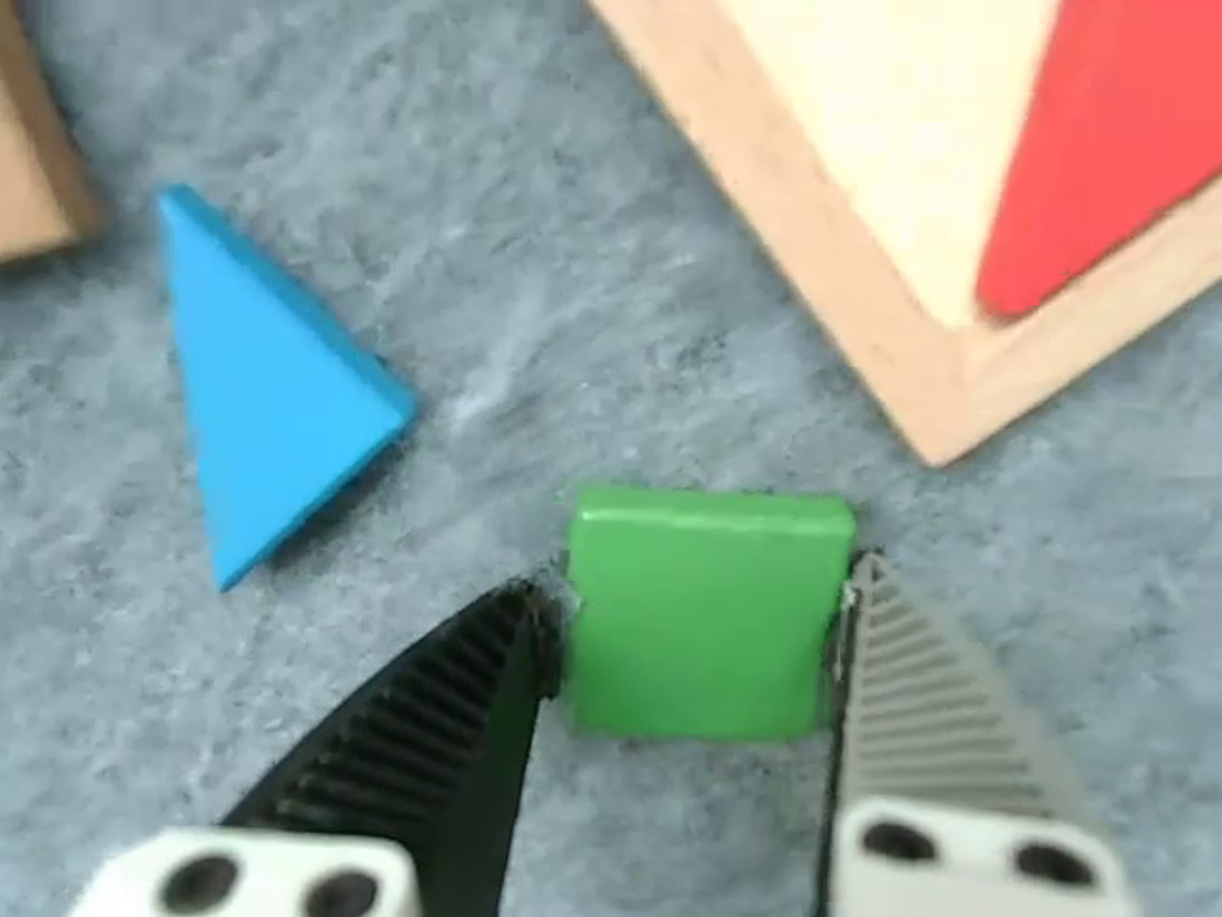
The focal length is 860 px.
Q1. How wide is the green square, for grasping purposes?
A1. Approx. 0.034 m

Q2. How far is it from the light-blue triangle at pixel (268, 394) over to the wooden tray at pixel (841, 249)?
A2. Approx. 0.065 m

